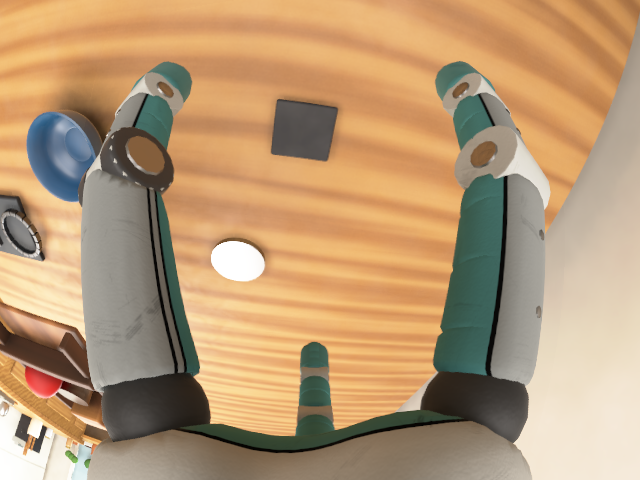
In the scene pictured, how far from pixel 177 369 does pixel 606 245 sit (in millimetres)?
608

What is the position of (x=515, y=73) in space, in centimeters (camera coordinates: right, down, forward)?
(19.9, -16.9, 24.2)

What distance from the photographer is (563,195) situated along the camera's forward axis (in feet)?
1.099

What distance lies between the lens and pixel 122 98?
0.252 metres

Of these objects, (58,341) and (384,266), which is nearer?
(58,341)

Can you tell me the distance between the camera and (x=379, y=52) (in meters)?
0.240

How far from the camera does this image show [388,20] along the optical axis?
0.723 ft

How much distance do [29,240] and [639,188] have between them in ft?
3.228

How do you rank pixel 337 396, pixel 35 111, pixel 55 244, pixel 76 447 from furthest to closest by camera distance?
pixel 76 447 > pixel 337 396 > pixel 55 244 > pixel 35 111

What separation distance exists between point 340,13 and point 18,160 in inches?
17.55

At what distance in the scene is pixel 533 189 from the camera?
0.167 feet

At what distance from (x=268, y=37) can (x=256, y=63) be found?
0.087 feet

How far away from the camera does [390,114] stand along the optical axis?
279mm

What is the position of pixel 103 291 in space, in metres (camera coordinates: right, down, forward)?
(-0.034, 0.008, 0.041)

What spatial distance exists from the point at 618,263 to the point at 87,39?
772mm

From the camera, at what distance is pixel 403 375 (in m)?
0.633

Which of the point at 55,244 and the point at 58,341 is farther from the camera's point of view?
the point at 55,244

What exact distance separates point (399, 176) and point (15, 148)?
504 mm

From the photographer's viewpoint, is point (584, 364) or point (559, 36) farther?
point (584, 364)

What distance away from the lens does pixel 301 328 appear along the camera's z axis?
0.498 m

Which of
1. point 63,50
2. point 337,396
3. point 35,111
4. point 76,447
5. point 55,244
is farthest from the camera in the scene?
point 76,447

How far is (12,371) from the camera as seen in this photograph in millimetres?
1389

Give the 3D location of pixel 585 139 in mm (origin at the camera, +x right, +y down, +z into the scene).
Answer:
(337, -127, 280)
